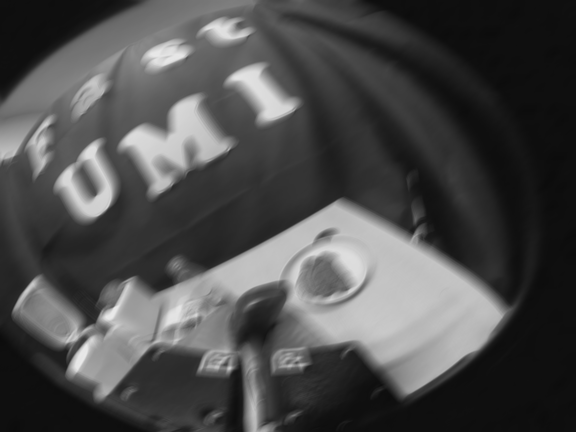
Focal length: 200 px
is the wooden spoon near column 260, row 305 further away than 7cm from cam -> yep
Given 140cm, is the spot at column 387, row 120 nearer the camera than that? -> yep
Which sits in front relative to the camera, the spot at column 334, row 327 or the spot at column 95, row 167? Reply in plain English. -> The spot at column 334, row 327, it seems.
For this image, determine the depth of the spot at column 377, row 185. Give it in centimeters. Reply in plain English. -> 69.0cm, roughly.
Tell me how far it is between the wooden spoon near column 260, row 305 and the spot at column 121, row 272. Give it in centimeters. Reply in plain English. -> 86.8cm
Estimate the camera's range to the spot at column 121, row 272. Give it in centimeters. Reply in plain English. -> I'd estimate 56.5cm.
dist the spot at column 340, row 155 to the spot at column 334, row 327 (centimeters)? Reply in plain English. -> Roughly 62.3cm in a straight line.
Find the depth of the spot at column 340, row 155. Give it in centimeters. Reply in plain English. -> Close to 67.4cm.
